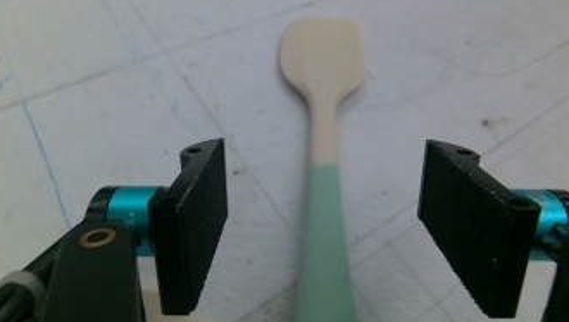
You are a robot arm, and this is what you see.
The direct distance between point <171, 49> and the spatula at <323, 191> works out to 0.110 meters.
From where the picture was taken, point <392, 99> is about 0.174 meters away.
The spatula at <323, 191> is at a depth of 0.134 meters.
In the depth comparison of point <293, 257> and point <392, 100>, the closer one is point <293, 257>.
The distance from the camera to point <147, 198> comes out to 0.076 meters.
Looking at point <171, 49> and point <540, 266>, the one further back is point <171, 49>.
